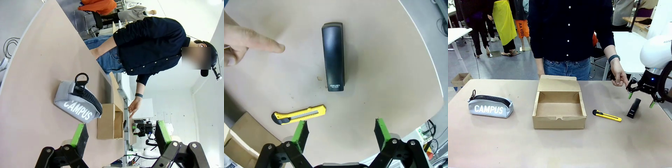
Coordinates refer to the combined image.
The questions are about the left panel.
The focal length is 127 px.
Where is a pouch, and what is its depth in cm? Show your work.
Position in the image: (77, 105)
Opposite edges: (60, 109), (92, 94)
Span in the image = sqrt((92 - 60)^2 + (109 - 94)^2) = 35 px
True span ≈ 10.8 cm
Distance = focal length * true span / span in the image = 127 * 10.8 / 35 = 39.2 cm
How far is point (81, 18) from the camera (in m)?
2.13
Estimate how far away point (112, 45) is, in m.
0.77
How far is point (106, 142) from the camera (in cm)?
71.9
